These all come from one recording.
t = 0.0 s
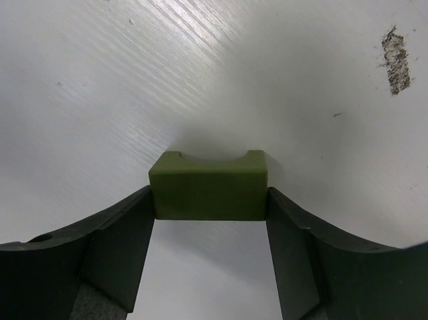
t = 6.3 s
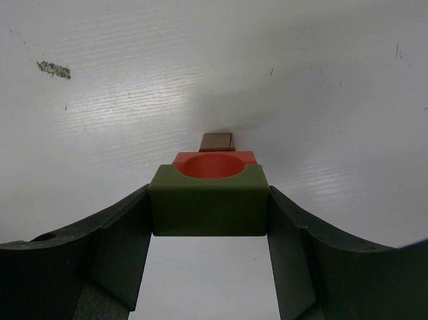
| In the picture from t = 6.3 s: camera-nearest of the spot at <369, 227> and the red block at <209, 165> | red block at <209, 165> |
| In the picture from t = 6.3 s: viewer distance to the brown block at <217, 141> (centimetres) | 23.0 |
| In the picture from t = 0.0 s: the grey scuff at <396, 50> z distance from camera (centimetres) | 12.8 |
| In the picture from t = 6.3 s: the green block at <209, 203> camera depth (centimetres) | 12.9 |
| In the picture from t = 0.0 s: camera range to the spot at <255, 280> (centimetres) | 19.0 |
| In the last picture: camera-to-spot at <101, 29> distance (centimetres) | 23.6 |
